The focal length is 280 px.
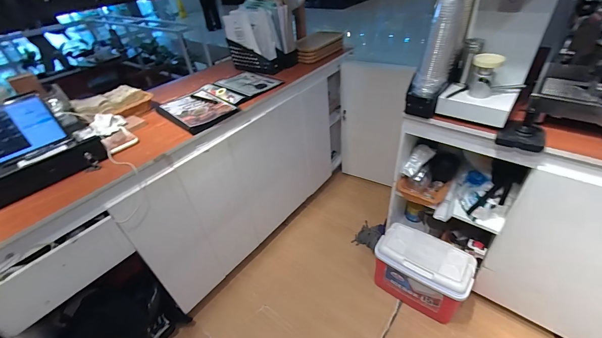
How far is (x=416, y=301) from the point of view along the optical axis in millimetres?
1332

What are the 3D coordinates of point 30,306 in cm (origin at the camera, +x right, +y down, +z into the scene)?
(-78.5, 40.0, 81.9)

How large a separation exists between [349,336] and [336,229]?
648 millimetres

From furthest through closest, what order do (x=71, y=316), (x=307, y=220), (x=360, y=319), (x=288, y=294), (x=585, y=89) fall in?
(x=307, y=220) > (x=288, y=294) > (x=360, y=319) > (x=71, y=316) > (x=585, y=89)

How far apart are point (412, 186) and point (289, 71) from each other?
36.08 inches

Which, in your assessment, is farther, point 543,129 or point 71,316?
point 71,316

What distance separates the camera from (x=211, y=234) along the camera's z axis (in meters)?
1.393

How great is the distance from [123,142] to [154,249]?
17.50 inches

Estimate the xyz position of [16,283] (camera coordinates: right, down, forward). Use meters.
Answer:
(-0.806, 0.326, 0.800)

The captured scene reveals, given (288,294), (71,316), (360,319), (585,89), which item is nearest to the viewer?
(585,89)

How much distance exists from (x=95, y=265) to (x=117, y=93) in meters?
0.754

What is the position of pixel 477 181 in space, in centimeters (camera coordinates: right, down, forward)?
(75.8, 5.5, 121.5)

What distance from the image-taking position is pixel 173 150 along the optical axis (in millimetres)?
1051

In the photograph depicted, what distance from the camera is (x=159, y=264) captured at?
3.904 ft

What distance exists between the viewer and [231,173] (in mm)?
1339

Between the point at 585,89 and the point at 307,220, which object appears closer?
the point at 585,89

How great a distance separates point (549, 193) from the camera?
37.11 inches

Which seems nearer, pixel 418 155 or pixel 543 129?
pixel 543 129

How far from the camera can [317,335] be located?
4.500 ft

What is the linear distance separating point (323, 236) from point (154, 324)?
3.306 feet

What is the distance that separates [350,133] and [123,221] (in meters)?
1.515

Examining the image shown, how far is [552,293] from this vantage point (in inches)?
43.51

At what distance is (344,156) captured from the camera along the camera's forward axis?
2178 mm
